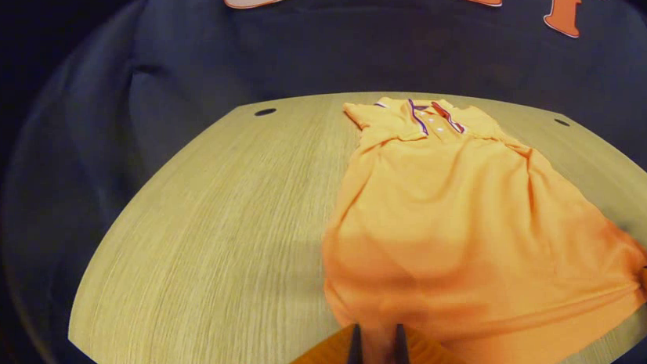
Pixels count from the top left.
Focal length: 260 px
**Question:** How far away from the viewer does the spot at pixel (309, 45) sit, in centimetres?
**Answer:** 62.2 cm or so.

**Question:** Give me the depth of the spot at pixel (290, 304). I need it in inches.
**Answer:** The depth is 6.3 in.

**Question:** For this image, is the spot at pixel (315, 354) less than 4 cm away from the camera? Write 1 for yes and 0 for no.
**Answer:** 0

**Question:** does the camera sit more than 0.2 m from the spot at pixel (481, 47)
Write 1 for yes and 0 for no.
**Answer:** 1

